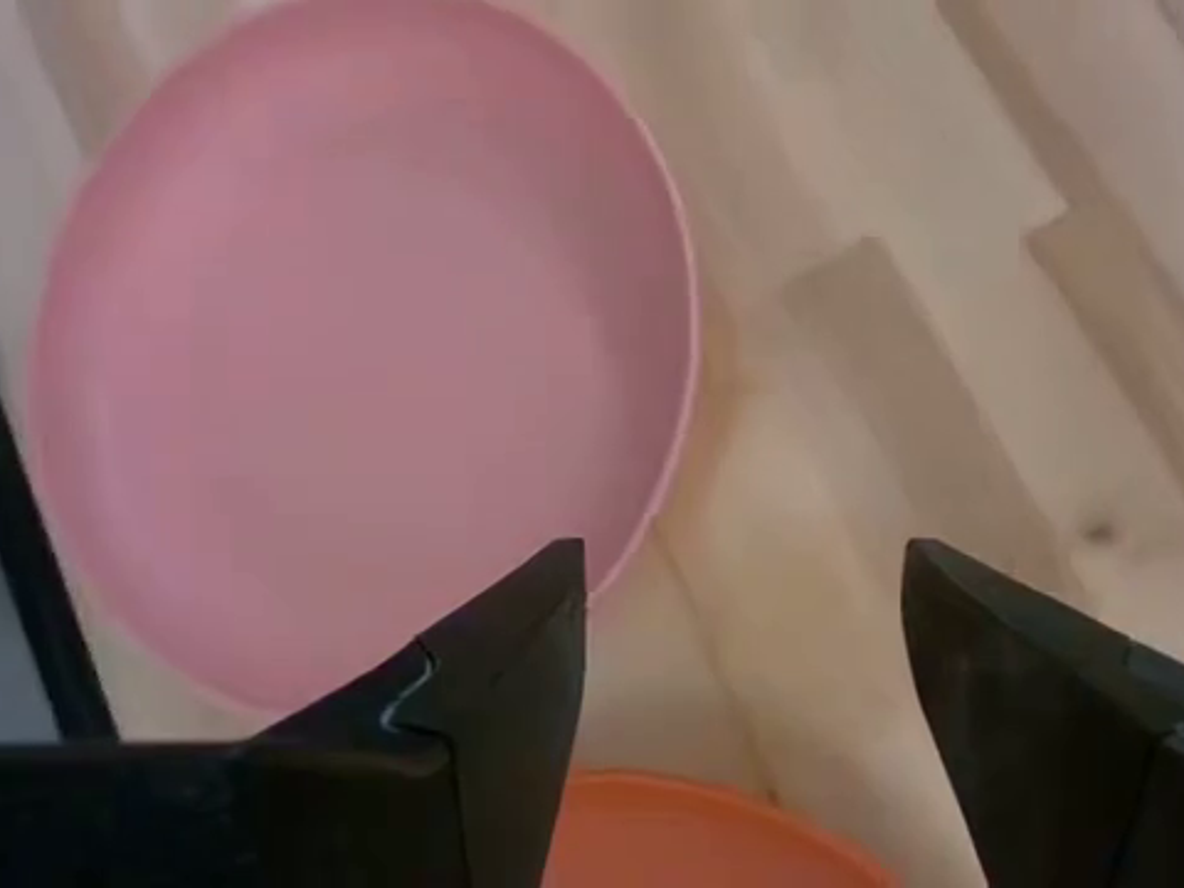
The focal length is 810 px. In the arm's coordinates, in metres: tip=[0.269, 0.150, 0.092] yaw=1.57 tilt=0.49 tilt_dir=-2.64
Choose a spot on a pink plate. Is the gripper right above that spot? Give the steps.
Pink plate: at (361, 386)
Spot straight below the gripper: (841, 538)
Gap right in the image ≈ -0.141 m
Gap up in the image ≈ 0.044 m
Image right, in the arm's axes = (cos(yaw), sin(yaw)) = (cos(1.57), sin(1.57)) = (0.001, 1.000)
Image up, in the arm's axes = (-sin(yaw), cos(yaw)) = (-1.000, 0.001)
Move = gap right × image right + gap up × image up = -0.141 × (0.001, 1.000) + 0.044 × (-1.000, 0.001) = (-0.044, -0.141) m
New position = tip + move = (0.269, 0.150) + (-0.044, -0.141) = (0.225, 0.009) m
Distance to move = √((-0.044)² + (-0.141)²) = 0.148 m
Lined up (within 0.02 m)? 0.148 ≥ 0.02, so no
